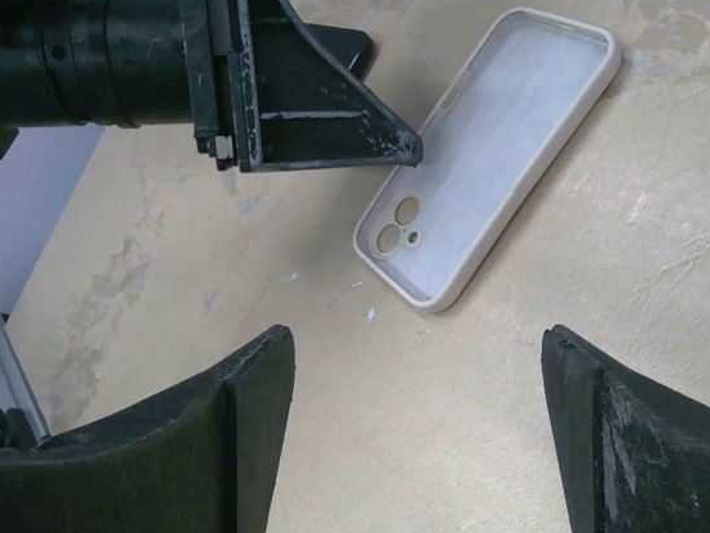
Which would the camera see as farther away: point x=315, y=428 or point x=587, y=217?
point x=315, y=428

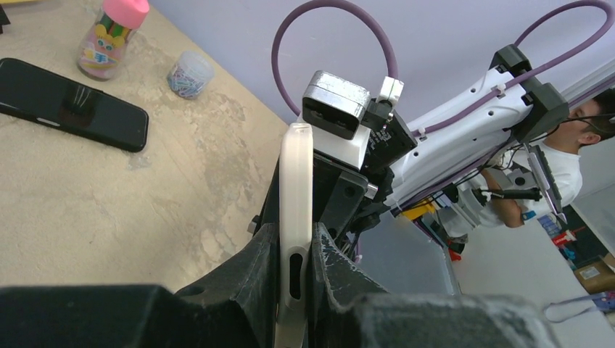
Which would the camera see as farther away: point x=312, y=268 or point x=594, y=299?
point x=594, y=299

